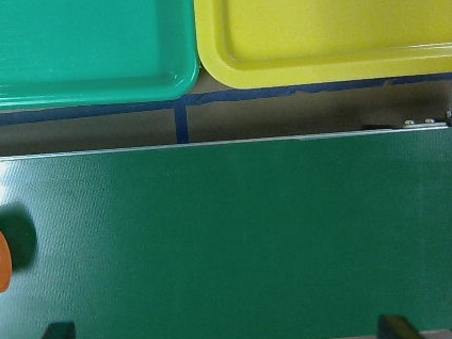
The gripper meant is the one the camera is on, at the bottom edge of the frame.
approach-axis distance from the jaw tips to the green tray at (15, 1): 10 inches
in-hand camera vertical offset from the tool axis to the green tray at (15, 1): 6 inches up
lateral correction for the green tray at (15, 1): left
